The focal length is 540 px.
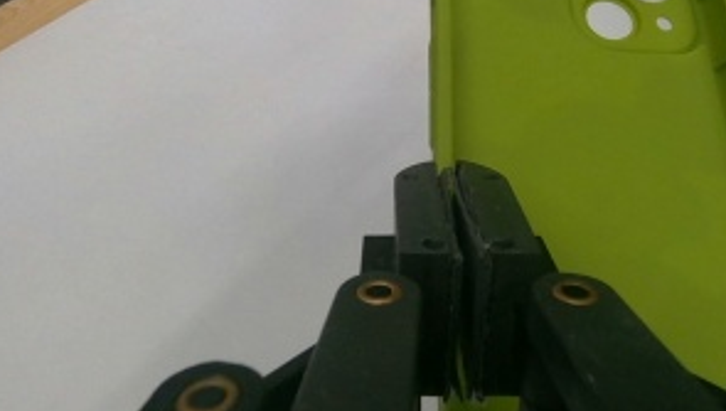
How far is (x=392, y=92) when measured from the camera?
0.28 meters

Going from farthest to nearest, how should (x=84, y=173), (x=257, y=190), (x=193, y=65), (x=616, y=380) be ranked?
1. (x=193, y=65)
2. (x=84, y=173)
3. (x=257, y=190)
4. (x=616, y=380)

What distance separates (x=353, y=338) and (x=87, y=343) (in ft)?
0.69

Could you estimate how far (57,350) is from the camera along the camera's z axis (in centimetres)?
23.4

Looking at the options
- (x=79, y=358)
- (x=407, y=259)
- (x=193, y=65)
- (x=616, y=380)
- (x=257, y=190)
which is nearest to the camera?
(x=616, y=380)

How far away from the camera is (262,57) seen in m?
0.31

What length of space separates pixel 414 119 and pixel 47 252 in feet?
0.62

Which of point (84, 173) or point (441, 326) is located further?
point (84, 173)

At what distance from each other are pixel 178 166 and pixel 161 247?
0.05 meters

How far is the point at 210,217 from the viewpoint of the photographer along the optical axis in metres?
0.26

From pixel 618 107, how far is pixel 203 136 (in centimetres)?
22.6

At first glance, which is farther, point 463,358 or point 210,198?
point 210,198

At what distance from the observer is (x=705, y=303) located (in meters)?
0.09

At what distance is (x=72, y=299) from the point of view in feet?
0.81

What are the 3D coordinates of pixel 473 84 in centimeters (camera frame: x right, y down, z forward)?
(2.4, -2.6, 11.2)

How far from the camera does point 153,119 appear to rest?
11.83 inches

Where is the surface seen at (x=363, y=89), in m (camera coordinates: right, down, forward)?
(0.000, -0.062, 0.286)

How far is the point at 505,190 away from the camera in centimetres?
8.5

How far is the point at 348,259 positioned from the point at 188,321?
2.81 inches

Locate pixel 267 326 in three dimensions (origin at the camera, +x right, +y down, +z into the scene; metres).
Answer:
(-0.039, 0.049, 0.224)

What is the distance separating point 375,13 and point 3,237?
23.1 centimetres

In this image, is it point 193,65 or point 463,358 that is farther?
point 193,65

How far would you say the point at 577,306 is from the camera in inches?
2.49
